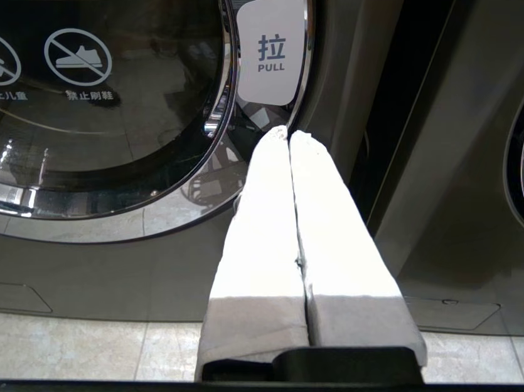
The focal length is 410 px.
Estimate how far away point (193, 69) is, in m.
0.341
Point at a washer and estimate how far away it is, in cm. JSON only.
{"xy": [48, 176], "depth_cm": 45.0}
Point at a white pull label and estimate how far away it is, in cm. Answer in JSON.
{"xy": [271, 21], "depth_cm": 30.3}
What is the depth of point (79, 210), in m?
0.469
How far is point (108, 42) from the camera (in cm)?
32.7
